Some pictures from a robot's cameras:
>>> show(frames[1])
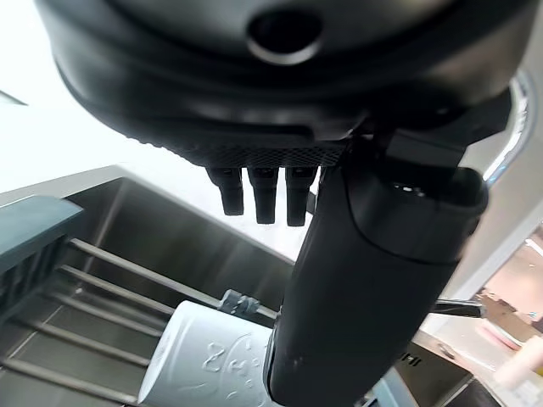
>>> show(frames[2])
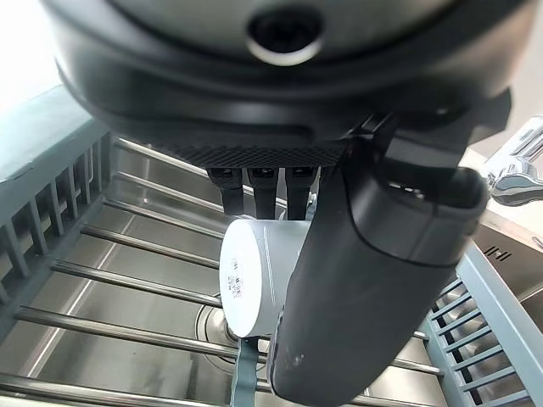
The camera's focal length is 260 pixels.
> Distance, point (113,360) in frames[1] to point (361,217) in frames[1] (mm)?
approx. 246 millimeters
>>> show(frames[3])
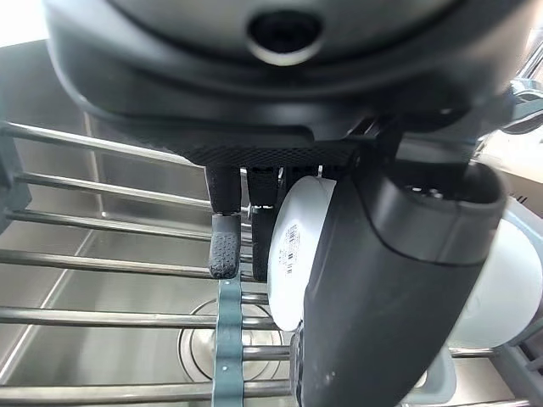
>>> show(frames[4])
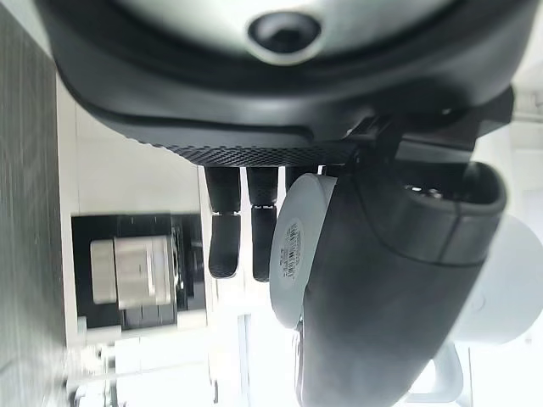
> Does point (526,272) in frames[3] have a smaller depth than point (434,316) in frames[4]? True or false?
false
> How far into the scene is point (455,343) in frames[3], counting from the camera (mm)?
approx. 97 millimeters
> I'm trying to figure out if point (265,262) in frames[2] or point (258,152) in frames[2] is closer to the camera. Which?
point (258,152) in frames[2]
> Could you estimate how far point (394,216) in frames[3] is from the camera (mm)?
approx. 52 millimeters
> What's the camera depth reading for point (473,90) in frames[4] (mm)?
approx. 51 millimeters
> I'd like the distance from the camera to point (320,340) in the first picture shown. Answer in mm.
approx. 74 millimeters
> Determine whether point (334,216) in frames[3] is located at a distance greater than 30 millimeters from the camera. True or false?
true
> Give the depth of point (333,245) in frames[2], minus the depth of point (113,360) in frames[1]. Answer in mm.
-144 millimeters
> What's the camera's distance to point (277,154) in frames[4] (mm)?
approx. 82 millimeters
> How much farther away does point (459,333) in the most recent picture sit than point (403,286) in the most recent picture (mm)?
approx. 26 millimeters
